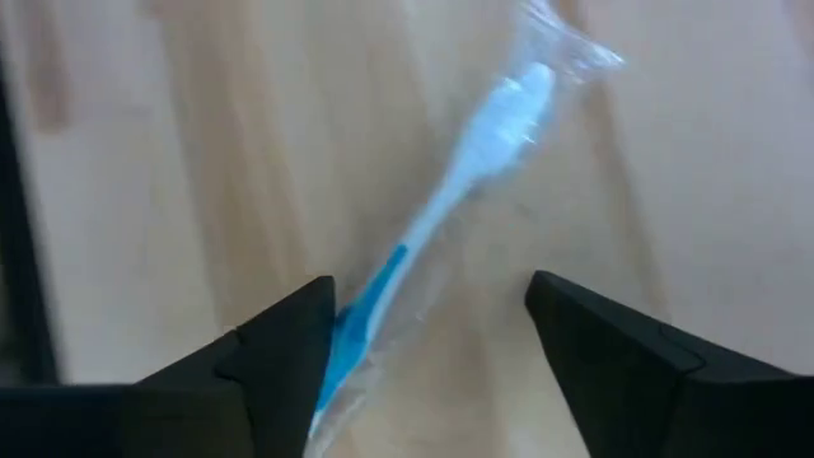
> gripper has to go left to reach the toothbrush at <510, 113>?
(A) Yes
(B) No
B
> How far away from the viewer does the toothbrush at <510, 113> sit?
(A) 93 mm
(B) 60 mm
A
